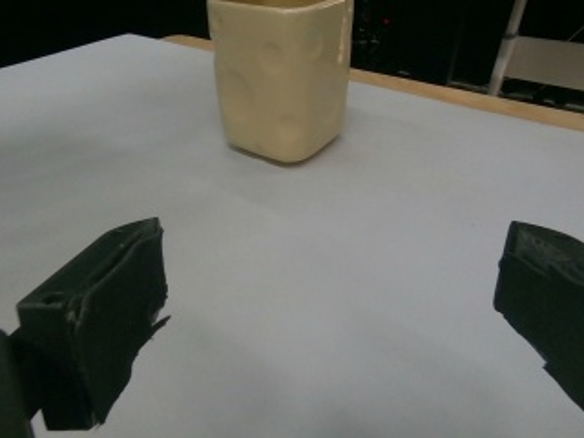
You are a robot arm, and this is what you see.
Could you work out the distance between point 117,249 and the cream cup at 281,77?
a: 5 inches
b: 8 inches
b
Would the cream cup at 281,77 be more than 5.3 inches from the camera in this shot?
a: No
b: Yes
b
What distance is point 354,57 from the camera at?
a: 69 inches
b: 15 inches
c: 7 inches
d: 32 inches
a
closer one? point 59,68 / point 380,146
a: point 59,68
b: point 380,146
b
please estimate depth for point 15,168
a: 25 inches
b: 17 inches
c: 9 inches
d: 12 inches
d
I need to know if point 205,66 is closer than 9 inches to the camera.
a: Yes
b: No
b
